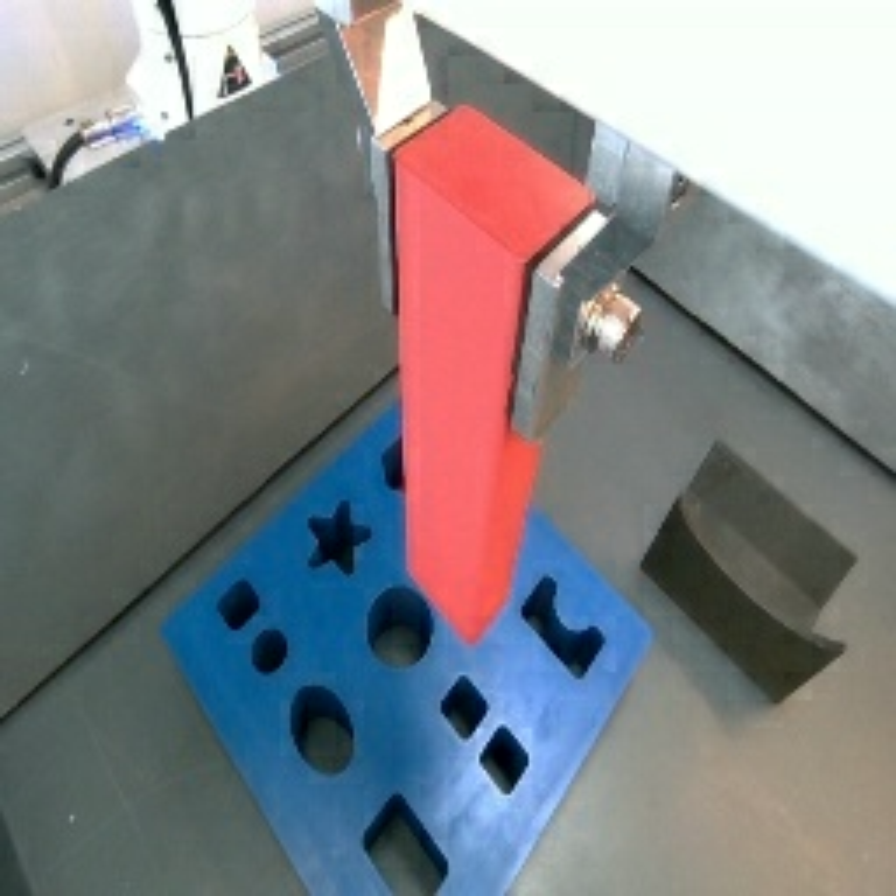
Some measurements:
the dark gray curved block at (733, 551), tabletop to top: 6 centimeters.
